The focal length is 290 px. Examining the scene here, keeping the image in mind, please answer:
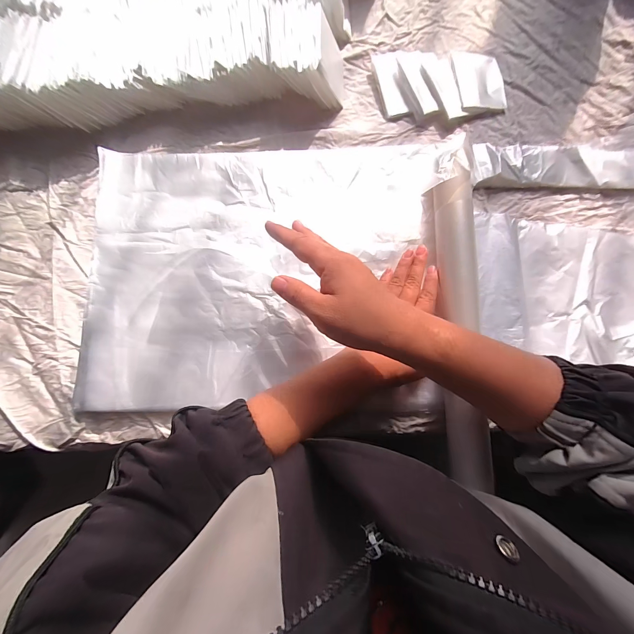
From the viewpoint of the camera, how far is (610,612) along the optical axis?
14.6cm

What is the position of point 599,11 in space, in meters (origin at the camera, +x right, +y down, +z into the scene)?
(0.386, -0.417, 0.399)

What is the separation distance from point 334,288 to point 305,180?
0.698ft

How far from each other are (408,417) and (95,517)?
278 mm

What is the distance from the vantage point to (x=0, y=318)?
34.3 centimetres

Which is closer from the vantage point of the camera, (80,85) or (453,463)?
(453,463)

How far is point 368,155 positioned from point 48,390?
1.525 feet

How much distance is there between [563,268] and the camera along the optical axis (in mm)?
338

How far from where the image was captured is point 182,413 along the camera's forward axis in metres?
0.258

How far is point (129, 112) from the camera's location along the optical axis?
37.6 cm

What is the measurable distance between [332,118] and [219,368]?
1.135ft

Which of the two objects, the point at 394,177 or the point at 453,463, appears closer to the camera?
the point at 453,463

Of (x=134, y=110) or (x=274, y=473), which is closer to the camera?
(x=274, y=473)

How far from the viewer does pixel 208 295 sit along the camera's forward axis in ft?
1.117

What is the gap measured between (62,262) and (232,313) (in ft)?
0.709

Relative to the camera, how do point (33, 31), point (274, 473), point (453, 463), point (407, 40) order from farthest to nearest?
1. point (407, 40)
2. point (33, 31)
3. point (453, 463)
4. point (274, 473)

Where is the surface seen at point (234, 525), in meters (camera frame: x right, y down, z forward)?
(-0.050, 0.126, 0.178)

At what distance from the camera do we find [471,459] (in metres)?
0.283

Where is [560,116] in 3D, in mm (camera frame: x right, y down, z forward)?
(314, -259, 377)

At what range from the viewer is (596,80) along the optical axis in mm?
383

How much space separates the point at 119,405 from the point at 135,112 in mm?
364

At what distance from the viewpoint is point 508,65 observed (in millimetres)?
390

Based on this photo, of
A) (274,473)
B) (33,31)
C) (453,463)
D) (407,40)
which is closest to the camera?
(274,473)
